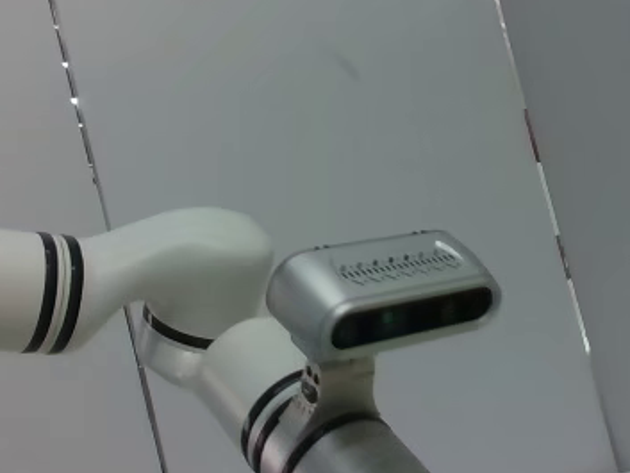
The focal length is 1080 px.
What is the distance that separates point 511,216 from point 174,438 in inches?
14.16

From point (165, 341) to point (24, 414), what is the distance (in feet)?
1.16

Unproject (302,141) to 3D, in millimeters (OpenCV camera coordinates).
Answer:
(-11, -82, 938)

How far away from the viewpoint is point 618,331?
954 millimetres

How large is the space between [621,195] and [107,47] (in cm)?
44.7

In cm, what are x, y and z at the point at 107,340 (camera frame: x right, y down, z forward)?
(-16.2, 8.1, 87.6)

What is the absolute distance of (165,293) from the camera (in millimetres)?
526

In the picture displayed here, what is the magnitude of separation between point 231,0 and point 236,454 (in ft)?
1.25

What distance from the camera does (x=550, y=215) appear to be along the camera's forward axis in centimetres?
100.8

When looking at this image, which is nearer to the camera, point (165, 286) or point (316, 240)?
point (165, 286)

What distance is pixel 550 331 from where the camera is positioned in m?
0.99

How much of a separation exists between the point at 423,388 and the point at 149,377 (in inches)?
9.34

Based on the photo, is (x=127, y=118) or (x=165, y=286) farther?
(x=127, y=118)

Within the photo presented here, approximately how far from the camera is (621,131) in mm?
889

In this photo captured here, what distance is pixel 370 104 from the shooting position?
3.151 ft

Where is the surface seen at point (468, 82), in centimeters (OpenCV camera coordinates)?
(14.2, -14.3, 99.2)

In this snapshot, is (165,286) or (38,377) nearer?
(165,286)

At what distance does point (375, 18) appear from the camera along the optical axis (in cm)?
96.9

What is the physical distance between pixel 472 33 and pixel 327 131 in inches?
6.95

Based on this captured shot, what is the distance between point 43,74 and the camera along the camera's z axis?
87.4 cm

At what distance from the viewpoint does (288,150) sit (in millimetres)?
933
